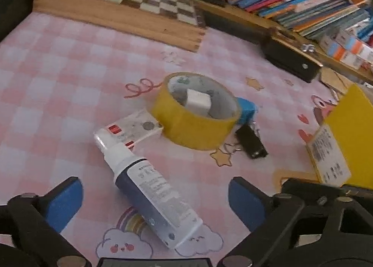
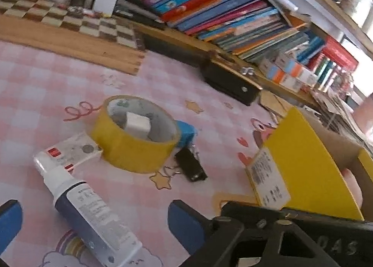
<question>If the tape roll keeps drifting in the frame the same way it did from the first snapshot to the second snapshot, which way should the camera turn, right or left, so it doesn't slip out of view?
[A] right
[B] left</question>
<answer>[B]</answer>
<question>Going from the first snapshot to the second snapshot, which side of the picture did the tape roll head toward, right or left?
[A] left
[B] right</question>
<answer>[A]</answer>
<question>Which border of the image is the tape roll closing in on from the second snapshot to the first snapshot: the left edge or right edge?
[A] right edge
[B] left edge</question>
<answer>[A]</answer>
